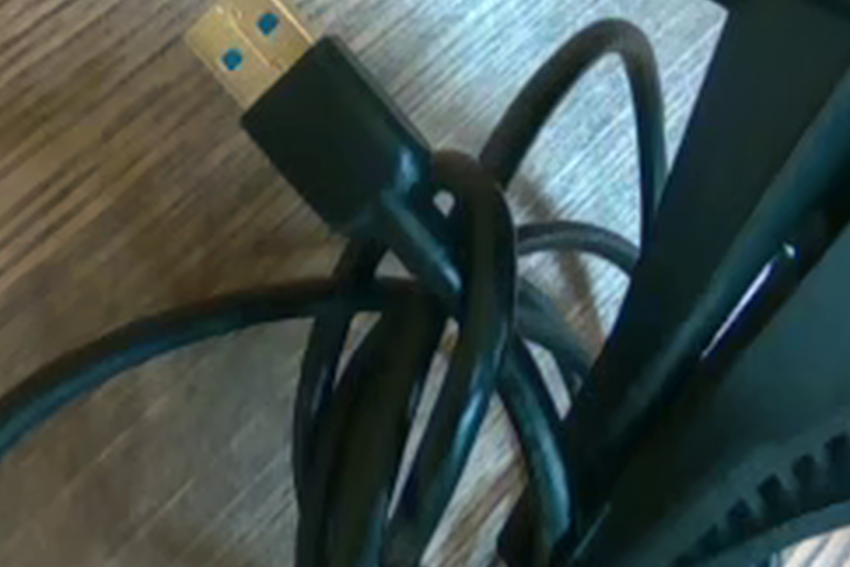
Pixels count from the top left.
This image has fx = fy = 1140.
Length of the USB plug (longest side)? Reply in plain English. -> Estimated 1.4 inches.
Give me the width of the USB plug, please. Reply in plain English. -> Something like 0.6 inches.
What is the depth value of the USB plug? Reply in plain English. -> Somewhere near 5.3 inches.
